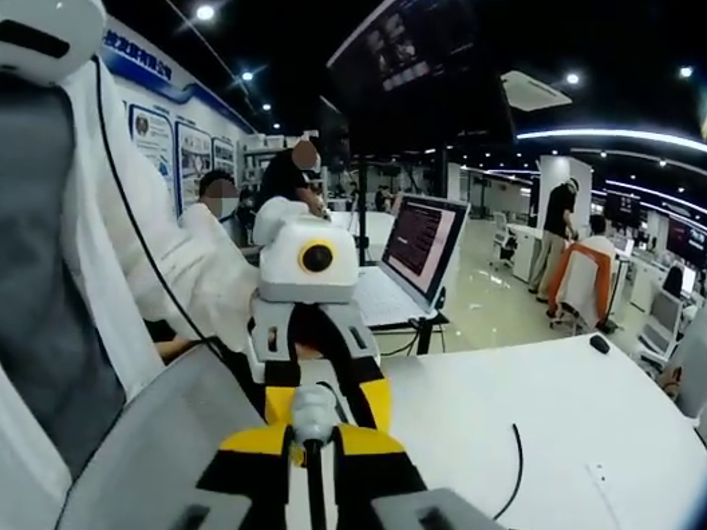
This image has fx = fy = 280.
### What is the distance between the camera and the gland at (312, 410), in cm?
12.0 cm.

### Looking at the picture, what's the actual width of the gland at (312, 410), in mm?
20 mm.

